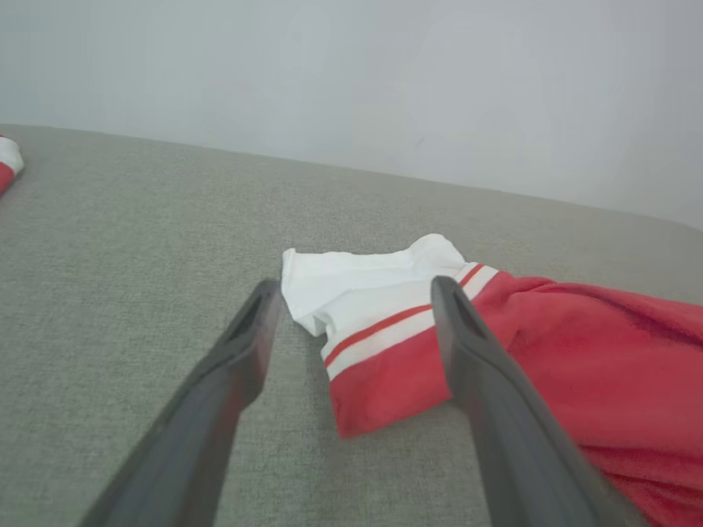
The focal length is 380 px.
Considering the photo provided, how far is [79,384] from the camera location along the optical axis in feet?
0.535

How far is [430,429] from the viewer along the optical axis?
182mm

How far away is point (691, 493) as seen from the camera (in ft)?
0.516

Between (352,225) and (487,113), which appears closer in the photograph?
(352,225)

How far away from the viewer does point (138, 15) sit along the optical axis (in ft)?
1.546

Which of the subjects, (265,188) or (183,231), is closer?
(183,231)

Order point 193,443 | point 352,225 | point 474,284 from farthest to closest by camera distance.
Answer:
point 352,225 → point 474,284 → point 193,443

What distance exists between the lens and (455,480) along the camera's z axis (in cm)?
16.7

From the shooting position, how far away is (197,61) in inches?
20.01

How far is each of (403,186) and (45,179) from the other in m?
0.316

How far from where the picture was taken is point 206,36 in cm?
49.3

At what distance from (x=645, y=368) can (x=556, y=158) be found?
532 millimetres

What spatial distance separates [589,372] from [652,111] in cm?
63.6

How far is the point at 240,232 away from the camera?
269mm

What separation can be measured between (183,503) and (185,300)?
0.168 metres

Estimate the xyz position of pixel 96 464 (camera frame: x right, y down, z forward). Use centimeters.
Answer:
(-10.1, 7.9, 14.2)

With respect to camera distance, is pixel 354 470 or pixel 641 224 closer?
pixel 354 470

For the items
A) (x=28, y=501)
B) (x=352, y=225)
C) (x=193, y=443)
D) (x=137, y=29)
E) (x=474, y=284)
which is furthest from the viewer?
(x=137, y=29)

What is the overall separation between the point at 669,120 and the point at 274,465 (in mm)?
809

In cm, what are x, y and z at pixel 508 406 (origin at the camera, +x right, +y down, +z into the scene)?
(2.9, 2.6, 6.8)

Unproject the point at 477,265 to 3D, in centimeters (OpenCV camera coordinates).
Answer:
(8.5, 0.2, 25.4)

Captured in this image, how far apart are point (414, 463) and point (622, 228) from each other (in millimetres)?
444

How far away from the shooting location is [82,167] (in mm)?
309
